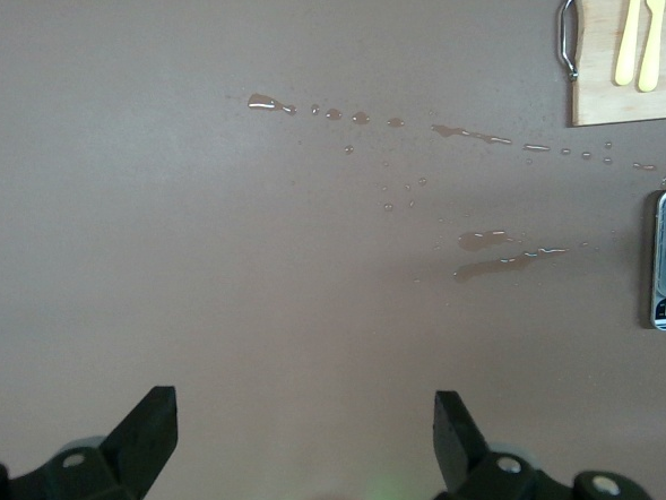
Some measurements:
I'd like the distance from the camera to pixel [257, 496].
Roughly 0.702 m from the viewpoint.
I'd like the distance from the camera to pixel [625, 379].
Roughly 0.663 m from the viewpoint.
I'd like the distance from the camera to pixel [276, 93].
Roughly 0.577 m from the viewpoint.
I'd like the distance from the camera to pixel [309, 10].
Roughly 0.556 m from the viewpoint.
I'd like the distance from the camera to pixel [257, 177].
Roughly 0.600 m from the viewpoint.
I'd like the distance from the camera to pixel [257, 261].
Roughly 0.625 m from the viewpoint.
